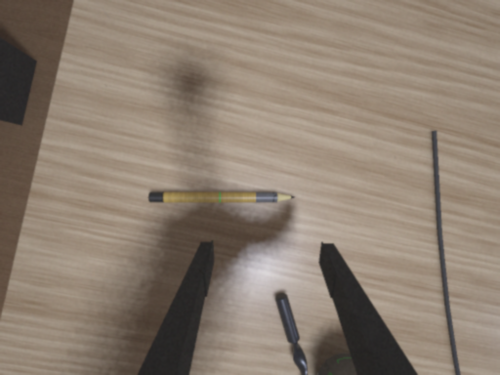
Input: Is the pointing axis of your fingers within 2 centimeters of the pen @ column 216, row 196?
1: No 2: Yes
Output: 1
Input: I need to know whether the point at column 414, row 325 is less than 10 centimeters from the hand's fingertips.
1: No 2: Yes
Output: 1
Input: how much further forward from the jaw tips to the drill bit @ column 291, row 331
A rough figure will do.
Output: 3 centimeters
